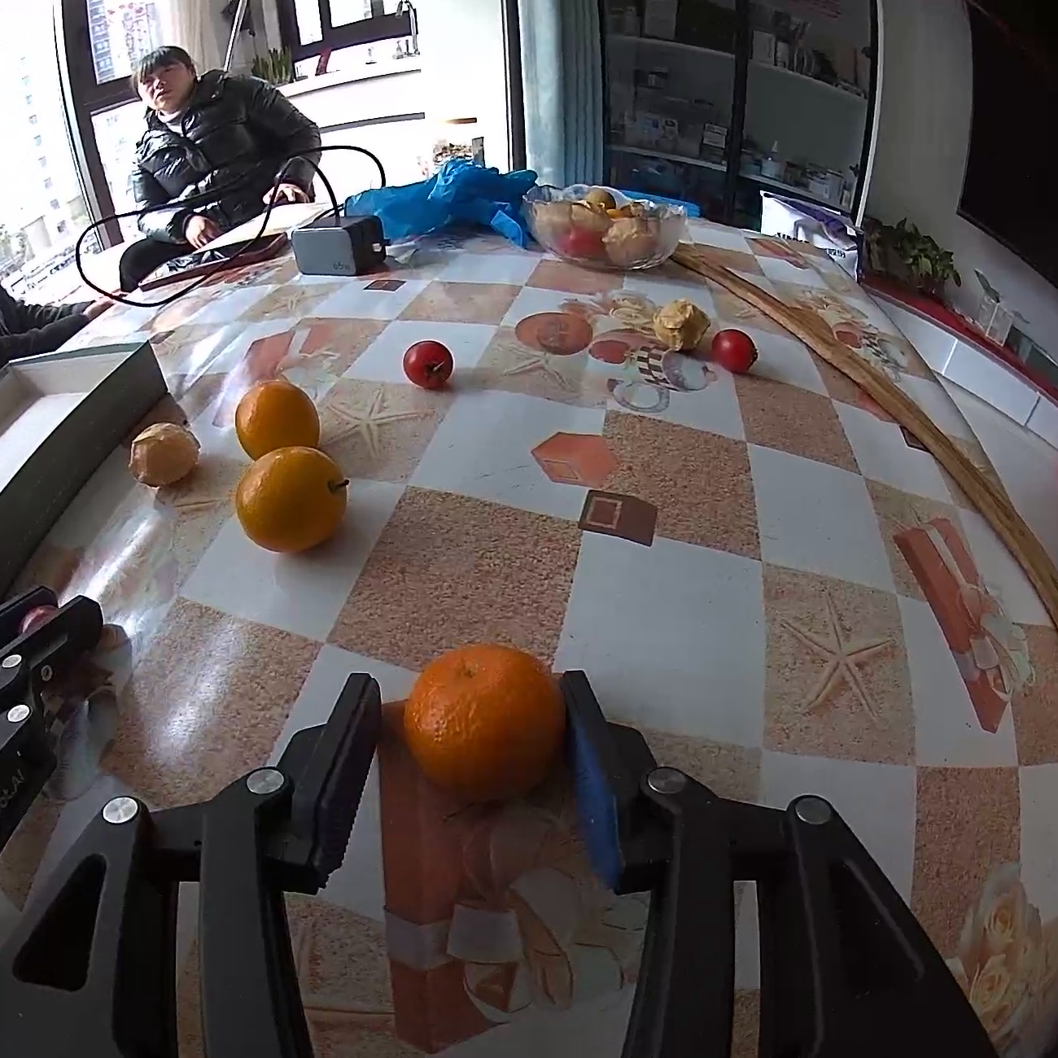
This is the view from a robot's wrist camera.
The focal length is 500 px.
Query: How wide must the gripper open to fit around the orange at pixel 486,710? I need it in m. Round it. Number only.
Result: 0.03
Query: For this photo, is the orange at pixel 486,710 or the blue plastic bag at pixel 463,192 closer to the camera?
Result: orange
